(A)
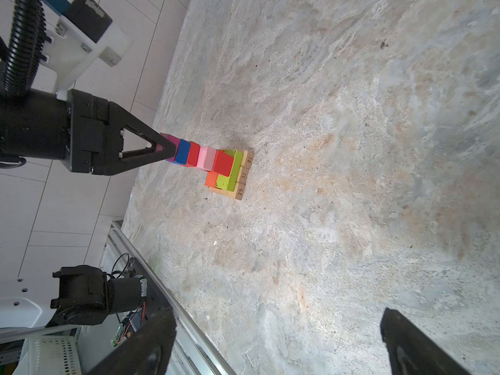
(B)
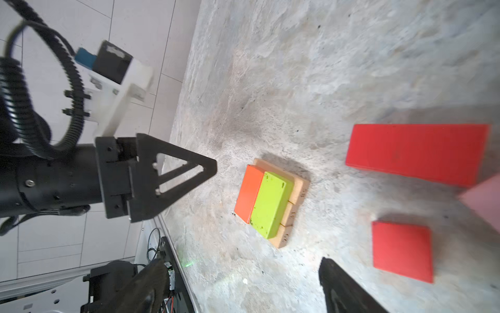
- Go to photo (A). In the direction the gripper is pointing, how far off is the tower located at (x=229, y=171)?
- About 24.6 cm.
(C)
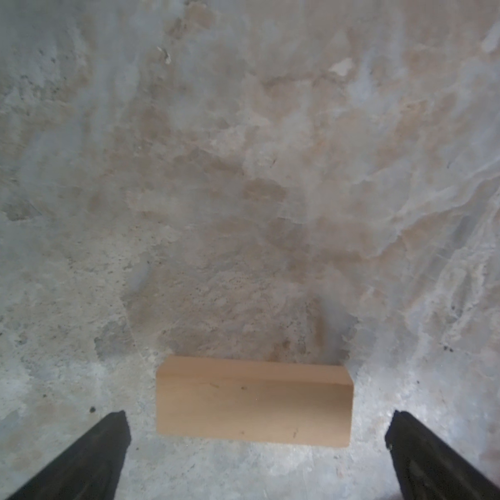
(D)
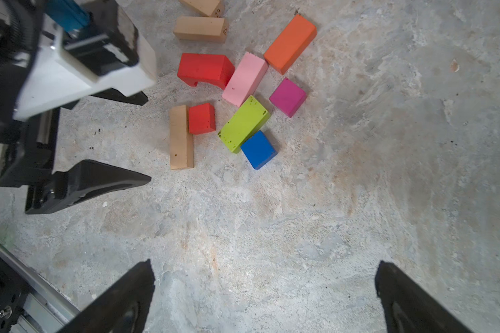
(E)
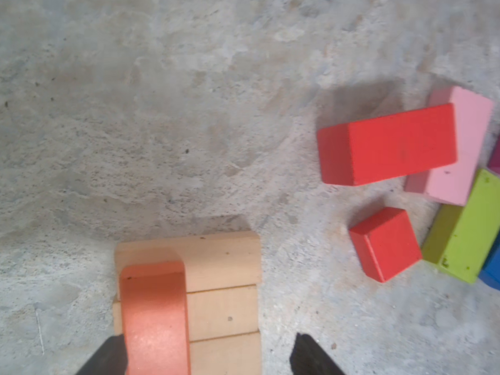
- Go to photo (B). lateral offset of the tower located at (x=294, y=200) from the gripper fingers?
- It's 5.6 cm right.
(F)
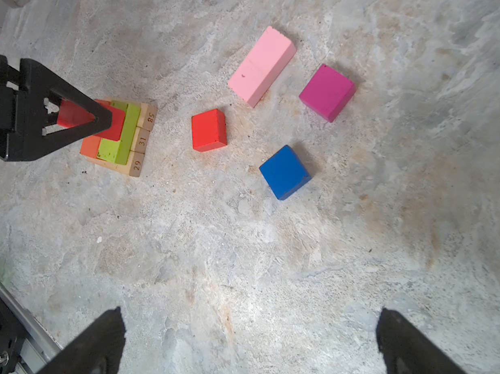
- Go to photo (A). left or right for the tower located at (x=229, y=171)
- Left, no doubt.
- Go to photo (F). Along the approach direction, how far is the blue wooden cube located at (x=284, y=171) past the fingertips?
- It's 12.6 cm.
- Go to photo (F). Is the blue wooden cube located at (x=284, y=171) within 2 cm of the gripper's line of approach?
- nope
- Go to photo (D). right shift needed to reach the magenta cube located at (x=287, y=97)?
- yep
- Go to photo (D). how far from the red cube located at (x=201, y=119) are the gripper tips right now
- It's 21.6 cm.
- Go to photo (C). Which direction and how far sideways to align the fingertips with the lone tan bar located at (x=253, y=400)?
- For the lone tan bar located at (x=253, y=400): 0.2 cm left.
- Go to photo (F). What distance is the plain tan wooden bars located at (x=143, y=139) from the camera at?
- Around 29.3 cm.
